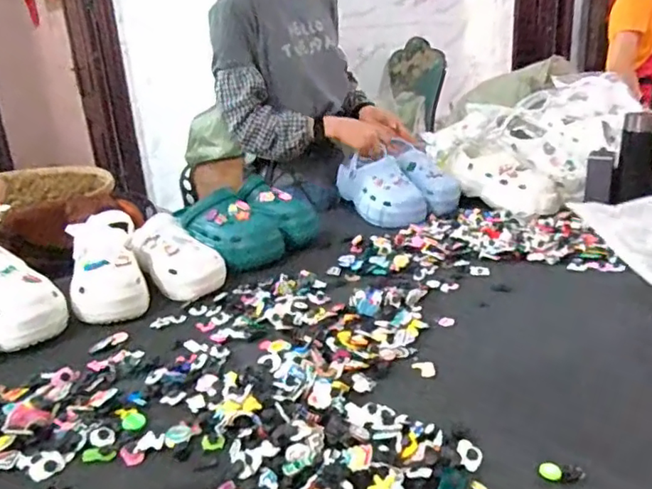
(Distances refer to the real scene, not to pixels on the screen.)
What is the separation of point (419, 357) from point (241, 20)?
880mm

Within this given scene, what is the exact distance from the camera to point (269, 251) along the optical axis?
3.413 ft

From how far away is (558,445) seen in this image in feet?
1.852

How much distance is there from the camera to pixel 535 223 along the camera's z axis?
1.154 m

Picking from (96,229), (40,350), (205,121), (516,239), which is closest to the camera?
(40,350)

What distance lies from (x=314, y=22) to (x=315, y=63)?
0.369ft

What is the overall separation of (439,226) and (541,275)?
0.249 metres

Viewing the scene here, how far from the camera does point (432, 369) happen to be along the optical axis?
693mm

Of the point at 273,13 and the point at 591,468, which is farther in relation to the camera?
the point at 273,13

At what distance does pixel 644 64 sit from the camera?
2.311m

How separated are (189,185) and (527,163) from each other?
3.967 feet

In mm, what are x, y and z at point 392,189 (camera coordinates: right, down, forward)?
(141, -117, 1207)

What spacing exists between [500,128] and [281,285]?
2.406 feet

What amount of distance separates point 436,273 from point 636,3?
69.53 inches

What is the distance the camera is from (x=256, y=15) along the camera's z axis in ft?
4.120

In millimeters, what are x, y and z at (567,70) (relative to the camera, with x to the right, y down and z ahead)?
(986, -712, 2305)

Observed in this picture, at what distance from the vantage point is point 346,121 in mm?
1361

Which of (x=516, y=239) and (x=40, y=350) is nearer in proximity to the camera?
(x=40, y=350)

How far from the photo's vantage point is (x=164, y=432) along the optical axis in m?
0.607

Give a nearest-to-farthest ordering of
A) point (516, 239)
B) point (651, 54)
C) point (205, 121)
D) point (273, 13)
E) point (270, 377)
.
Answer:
1. point (270, 377)
2. point (516, 239)
3. point (273, 13)
4. point (651, 54)
5. point (205, 121)

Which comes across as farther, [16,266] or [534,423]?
[16,266]

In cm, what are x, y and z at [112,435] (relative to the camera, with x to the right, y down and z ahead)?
(-22.8, 20.4, 60.9)

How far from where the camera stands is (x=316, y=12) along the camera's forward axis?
1.407 m
